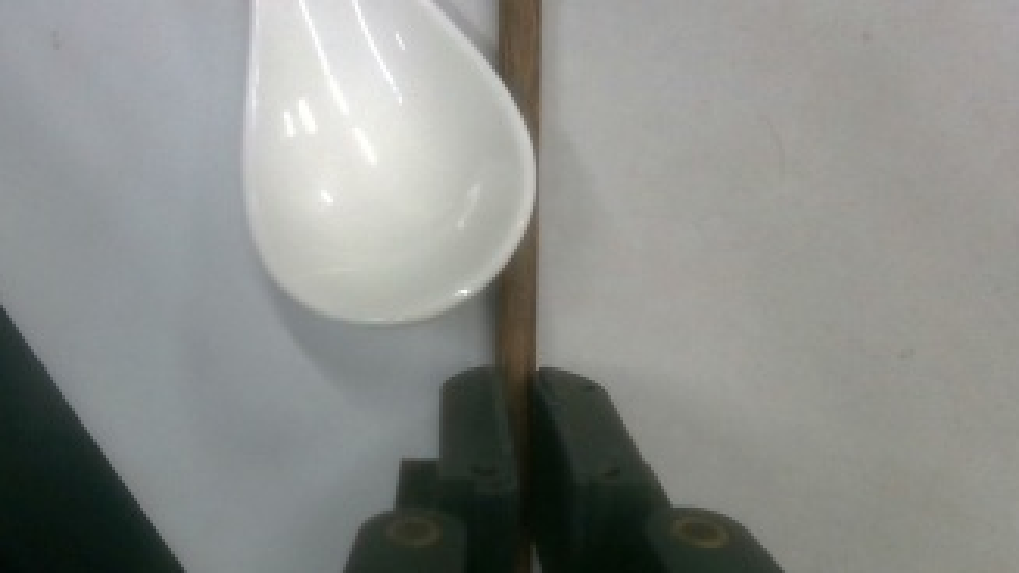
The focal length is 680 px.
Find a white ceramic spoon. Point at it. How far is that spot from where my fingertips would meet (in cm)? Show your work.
Where the fingertips would meet: pixel (507, 413), depth ~ 11.2 cm
White ceramic spoon: pixel (387, 154), depth ~ 10.3 cm
Forward = object depth - fingertip depth = 10.3 - 11.2 = -0.9 cm
Right of the fingertips ~ -1.9 cm
Down from the fingertips ~ -4.0 cm
Total distance = sqrt(forward**2 + right**2 + down**2) = sqrt((-0.9)**2 + (-1.9)**2 + (-4.0)**2) = 4.5 cm
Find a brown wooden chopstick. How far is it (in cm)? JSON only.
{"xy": [518, 319], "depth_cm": 10.7}
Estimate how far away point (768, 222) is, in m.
0.110
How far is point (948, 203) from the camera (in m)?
0.109
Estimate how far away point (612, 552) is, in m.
0.072
